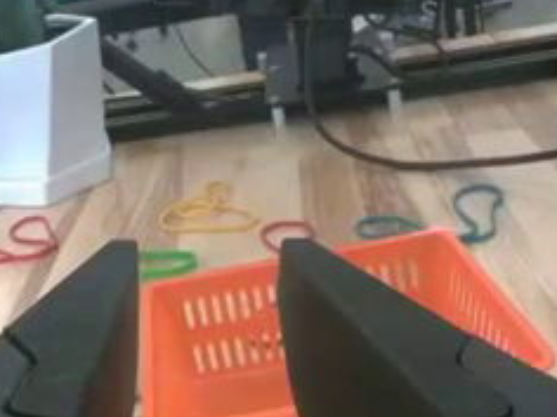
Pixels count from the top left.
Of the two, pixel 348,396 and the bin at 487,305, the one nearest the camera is pixel 348,396.
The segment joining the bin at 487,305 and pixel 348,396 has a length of 10.9 inches.
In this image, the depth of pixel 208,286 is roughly 15.2 inches.
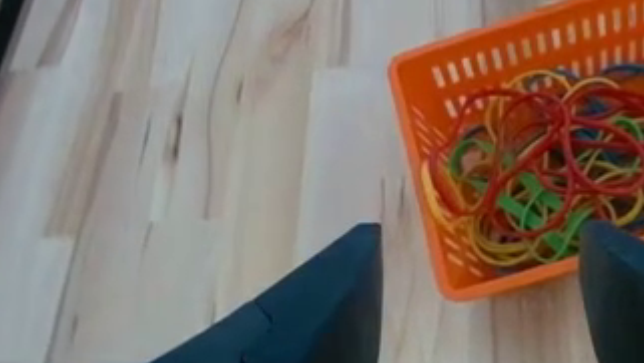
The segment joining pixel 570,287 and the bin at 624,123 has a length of 3.0 inches.
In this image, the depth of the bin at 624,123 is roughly 10.6 inches.
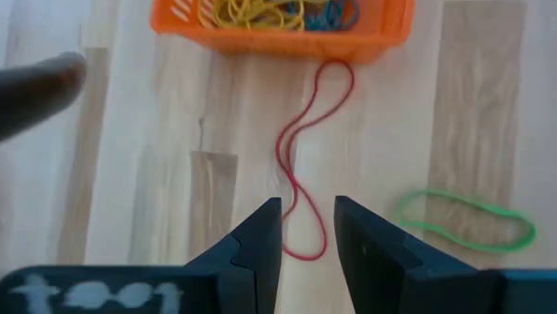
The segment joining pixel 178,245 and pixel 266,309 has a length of 7.3 inches.
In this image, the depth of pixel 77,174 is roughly 10.5 inches.
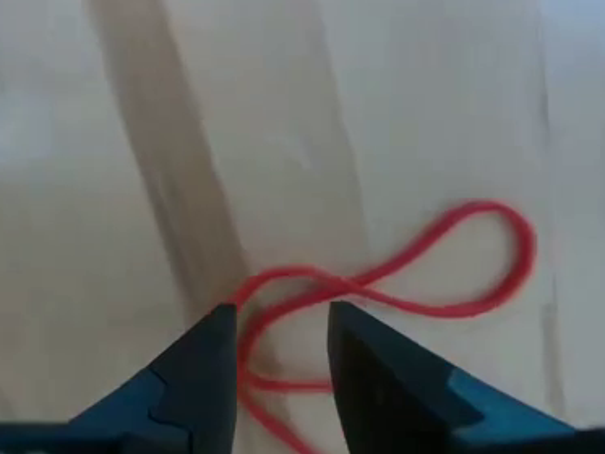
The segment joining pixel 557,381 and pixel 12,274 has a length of 5.4 inches.
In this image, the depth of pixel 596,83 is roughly 5.0 inches.
